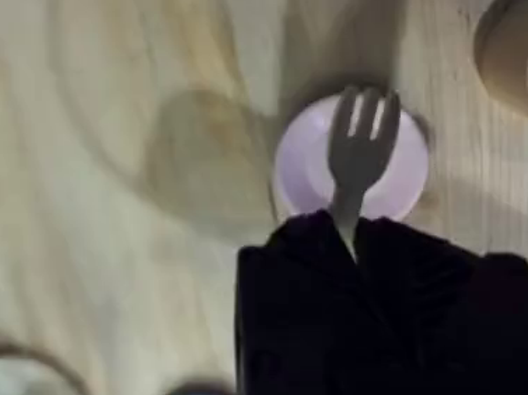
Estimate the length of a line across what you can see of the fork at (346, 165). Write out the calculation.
Real size ≈ 2.1 cm
Edges: (328, 161), (381, 175)
Apparent size = sqrt((381 - 328)^2 + (175 - 161)^2) = 55 px
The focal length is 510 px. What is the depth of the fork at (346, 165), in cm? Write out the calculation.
Depth = focal length * real size / apparent size = 510 * 2.1 / 55 = 19.5 cm
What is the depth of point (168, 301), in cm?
32.6
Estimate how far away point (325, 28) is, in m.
0.263
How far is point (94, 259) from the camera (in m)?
0.324
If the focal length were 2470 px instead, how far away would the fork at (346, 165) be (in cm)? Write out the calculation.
Depth = focal length * real size / apparent size = 2470 * 2.1 / 55 = 94.3 cm
